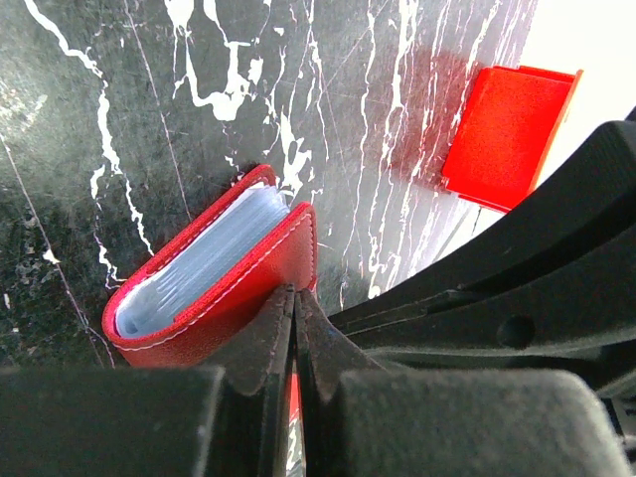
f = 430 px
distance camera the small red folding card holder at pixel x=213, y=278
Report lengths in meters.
0.124
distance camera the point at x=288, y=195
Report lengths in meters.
0.177
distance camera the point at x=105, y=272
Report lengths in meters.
0.110
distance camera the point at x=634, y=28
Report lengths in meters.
0.505
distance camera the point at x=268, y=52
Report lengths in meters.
0.134
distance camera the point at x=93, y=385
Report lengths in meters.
0.032
